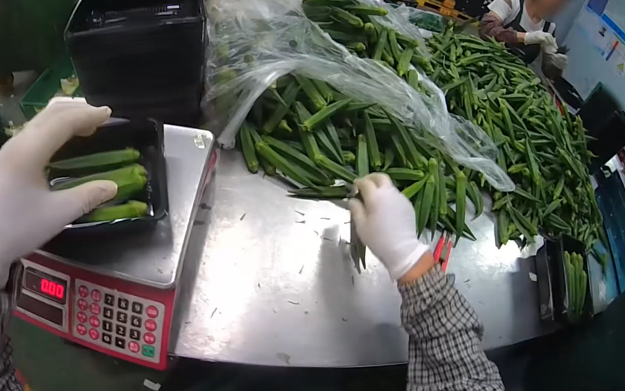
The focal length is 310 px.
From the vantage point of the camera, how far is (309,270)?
1.453ft

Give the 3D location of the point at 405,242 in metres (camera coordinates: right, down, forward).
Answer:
(0.110, 0.055, 0.350)

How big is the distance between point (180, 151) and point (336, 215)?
0.26 metres

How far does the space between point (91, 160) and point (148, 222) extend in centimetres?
11.2

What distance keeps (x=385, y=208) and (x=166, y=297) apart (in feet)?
0.89

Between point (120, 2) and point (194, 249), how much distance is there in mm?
424

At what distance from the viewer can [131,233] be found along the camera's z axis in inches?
11.83

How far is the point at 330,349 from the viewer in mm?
385

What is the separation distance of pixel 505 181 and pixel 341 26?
479mm

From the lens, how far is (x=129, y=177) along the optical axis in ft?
0.99

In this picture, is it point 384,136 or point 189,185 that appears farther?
point 384,136

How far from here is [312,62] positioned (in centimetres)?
48.9

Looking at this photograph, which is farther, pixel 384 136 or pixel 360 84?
pixel 384 136

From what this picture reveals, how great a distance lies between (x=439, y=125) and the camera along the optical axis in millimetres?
570

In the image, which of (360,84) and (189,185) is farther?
(360,84)

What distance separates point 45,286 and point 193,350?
210 millimetres

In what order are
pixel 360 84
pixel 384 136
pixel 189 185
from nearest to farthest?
pixel 189 185 → pixel 360 84 → pixel 384 136

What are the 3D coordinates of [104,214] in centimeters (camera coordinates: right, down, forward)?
(-22.1, 2.1, 27.8)

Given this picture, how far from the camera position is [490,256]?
55.9 centimetres

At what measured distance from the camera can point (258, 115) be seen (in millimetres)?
526

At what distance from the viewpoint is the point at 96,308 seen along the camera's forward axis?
10.83 inches

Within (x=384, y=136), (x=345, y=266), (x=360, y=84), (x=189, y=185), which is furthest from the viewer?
(x=384, y=136)

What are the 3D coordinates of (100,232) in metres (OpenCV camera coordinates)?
(-0.237, 0.043, 0.290)
